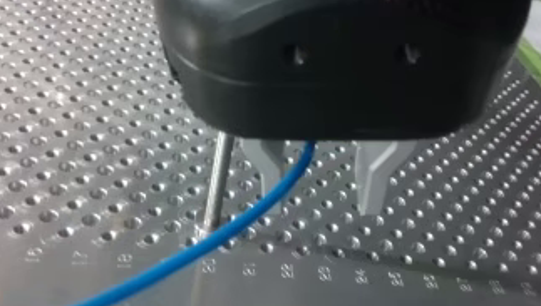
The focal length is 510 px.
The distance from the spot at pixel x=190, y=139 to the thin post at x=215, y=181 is 91 millimeters.
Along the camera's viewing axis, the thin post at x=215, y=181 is 247 millimeters out.
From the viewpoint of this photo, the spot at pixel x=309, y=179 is 321 millimeters away.
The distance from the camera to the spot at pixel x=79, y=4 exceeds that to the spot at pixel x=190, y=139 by 129 millimeters.
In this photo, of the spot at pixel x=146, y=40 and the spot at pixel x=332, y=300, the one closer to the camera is the spot at pixel x=332, y=300.
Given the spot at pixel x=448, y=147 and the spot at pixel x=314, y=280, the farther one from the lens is the spot at pixel x=448, y=147.
